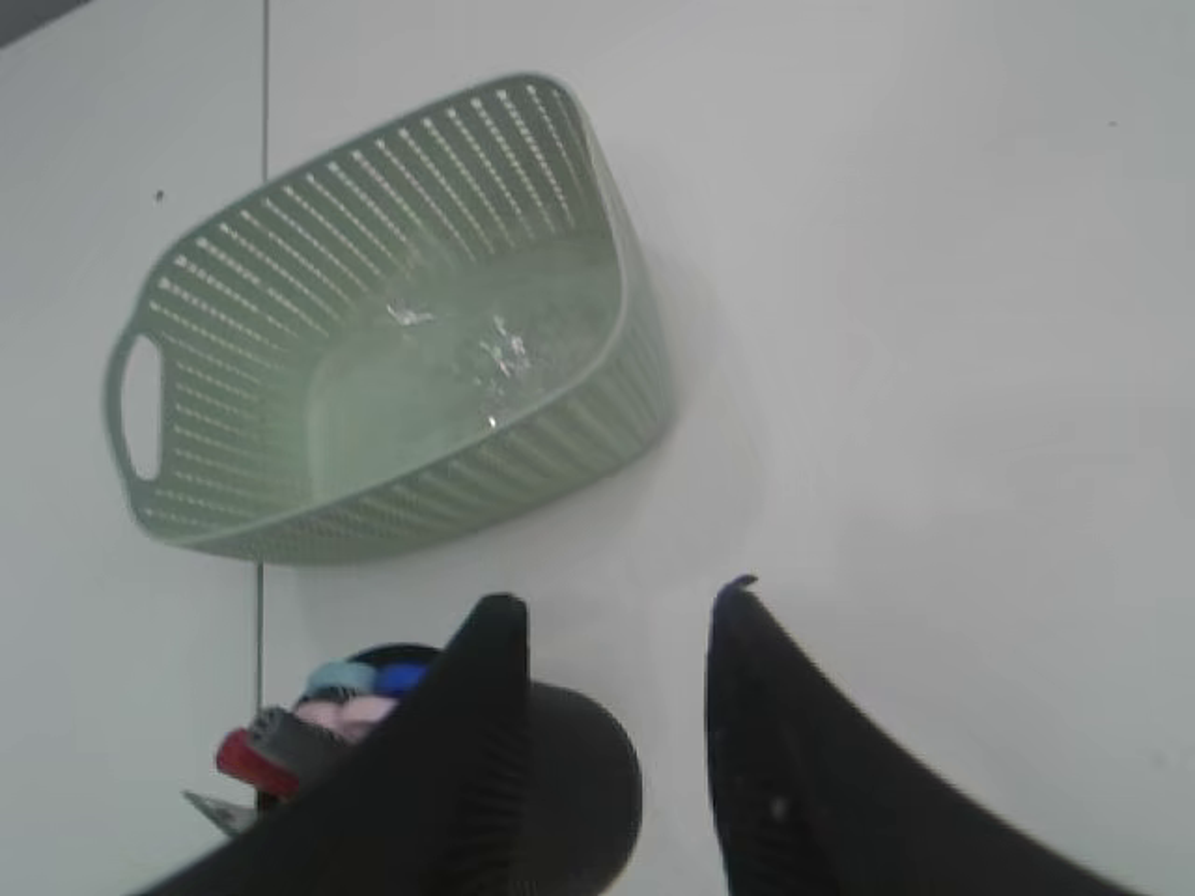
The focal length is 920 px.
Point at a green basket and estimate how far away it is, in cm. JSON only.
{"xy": [189, 297], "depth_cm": 40.9}
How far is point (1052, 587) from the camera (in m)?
0.300
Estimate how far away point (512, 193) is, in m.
0.411
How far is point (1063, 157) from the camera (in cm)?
35.4
